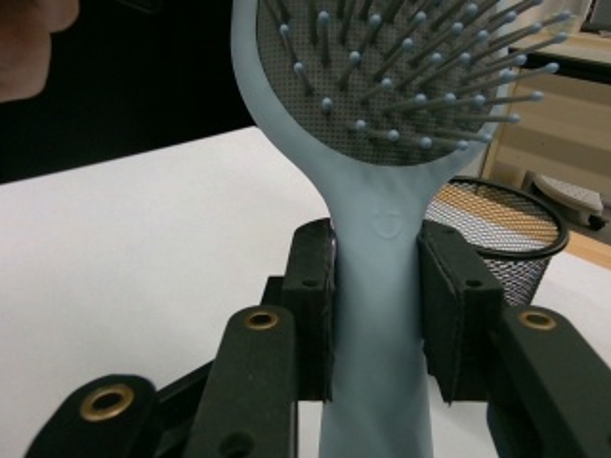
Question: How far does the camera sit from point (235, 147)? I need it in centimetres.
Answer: about 55.5 cm

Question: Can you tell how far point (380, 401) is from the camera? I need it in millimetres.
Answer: about 81 mm

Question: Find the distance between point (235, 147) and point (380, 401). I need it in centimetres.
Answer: about 50.5 cm

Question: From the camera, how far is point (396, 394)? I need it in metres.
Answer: about 0.081 m

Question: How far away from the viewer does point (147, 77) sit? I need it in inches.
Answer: about 42.1 in

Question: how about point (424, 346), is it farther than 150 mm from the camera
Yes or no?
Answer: no

